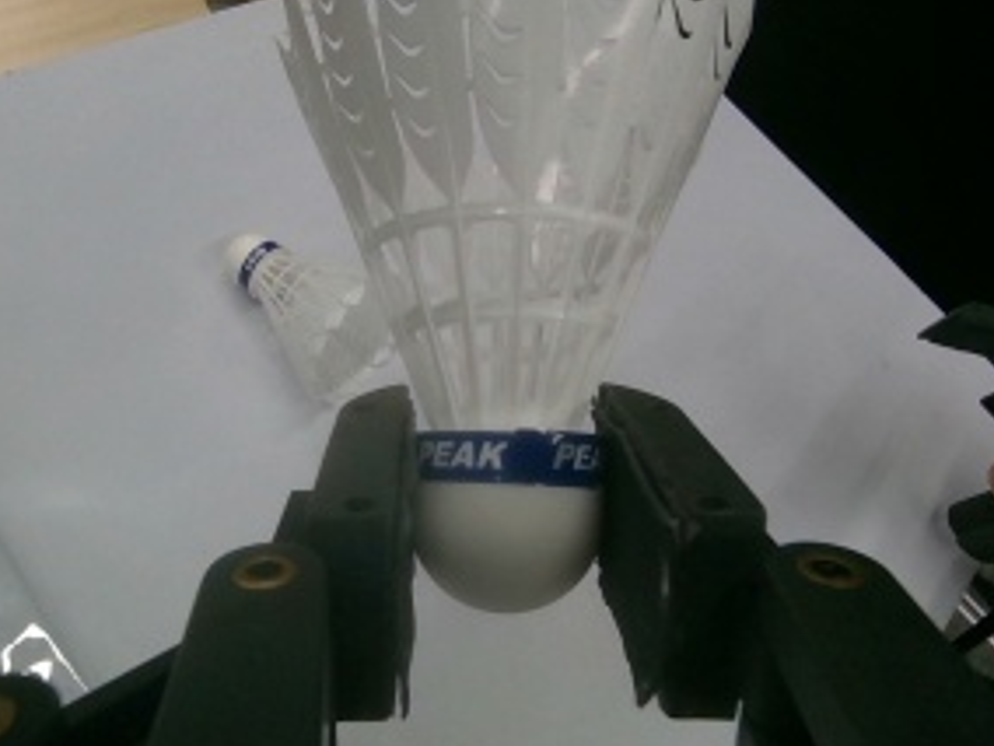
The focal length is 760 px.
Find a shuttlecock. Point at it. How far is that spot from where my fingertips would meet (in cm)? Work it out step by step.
Where the fingertips would meet: pixel (495, 453), depth ≈ 11.4 cm
Shuttlecock: pixel (323, 316), depth ≈ 29.3 cm
Forward = object depth − fingertip depth = 29.3 − 11.4 = 17.9 cm
Right of the fingertips ≈ -5.1 cm
Down from the fingertips ≈ -4.1 cm
Straight-line distance = √(forward² + right² + down²) = √(17.9² + (-5.1)² + (-4.1)²) = 19.1 cm
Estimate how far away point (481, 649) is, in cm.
31.0
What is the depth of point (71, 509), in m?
0.282
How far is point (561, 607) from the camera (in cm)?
33.0
